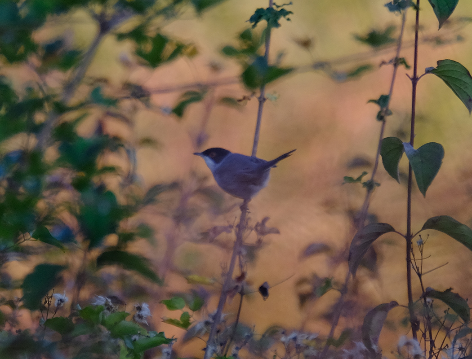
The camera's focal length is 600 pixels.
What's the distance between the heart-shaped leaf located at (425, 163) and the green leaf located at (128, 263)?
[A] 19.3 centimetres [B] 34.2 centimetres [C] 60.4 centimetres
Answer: [B] 34.2 centimetres
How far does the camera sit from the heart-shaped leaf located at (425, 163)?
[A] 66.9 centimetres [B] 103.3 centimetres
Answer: [A] 66.9 centimetres
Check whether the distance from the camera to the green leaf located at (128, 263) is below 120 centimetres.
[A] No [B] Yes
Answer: [B] Yes
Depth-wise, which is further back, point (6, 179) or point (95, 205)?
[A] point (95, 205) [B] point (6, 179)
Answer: [B] point (6, 179)
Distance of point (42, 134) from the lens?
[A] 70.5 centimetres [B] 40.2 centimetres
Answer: [A] 70.5 centimetres
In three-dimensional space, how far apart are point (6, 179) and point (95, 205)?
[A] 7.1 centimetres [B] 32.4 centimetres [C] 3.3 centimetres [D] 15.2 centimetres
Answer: [D] 15.2 centimetres
